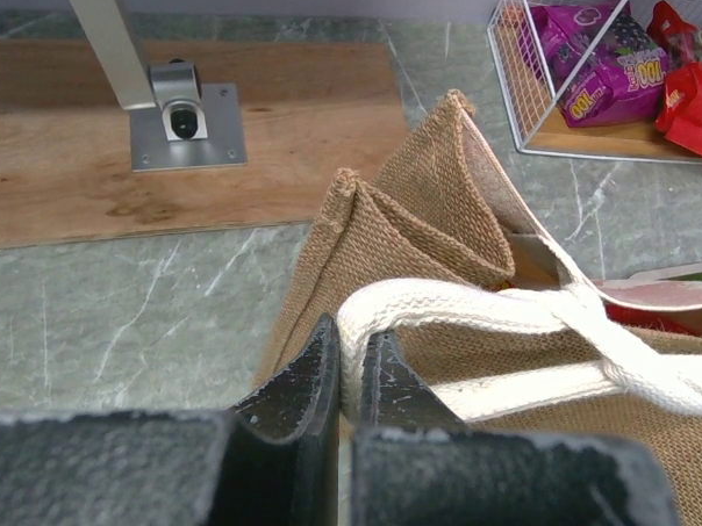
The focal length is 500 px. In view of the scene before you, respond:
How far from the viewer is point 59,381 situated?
386 mm

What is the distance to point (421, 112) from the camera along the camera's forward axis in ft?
1.836

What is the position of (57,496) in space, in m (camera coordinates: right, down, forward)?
(-0.018, 0.014, 0.032)

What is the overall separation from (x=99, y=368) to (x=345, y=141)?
301 millimetres

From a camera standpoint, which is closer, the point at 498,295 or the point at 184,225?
the point at 498,295

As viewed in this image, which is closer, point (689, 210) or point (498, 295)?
point (498, 295)

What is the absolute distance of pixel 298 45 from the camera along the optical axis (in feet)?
1.841

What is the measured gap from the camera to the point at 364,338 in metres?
0.124

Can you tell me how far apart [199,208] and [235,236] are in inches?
1.55

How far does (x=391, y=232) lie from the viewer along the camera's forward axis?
6.63 inches

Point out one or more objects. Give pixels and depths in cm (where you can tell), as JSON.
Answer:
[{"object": "cream rope handle", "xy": [448, 307]}, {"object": "wooden board", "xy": [41, 138], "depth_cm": 45.8}]

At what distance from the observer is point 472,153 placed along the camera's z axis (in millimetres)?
184

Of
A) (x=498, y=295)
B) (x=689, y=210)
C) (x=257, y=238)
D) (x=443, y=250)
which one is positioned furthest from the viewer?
(x=689, y=210)

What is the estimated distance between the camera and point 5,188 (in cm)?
43.4

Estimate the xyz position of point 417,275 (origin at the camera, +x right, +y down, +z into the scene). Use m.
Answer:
(0.023, 0.004, 0.167)

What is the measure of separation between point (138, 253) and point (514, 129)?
41.4 centimetres

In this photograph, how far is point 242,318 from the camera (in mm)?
428

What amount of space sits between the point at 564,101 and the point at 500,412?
0.509m
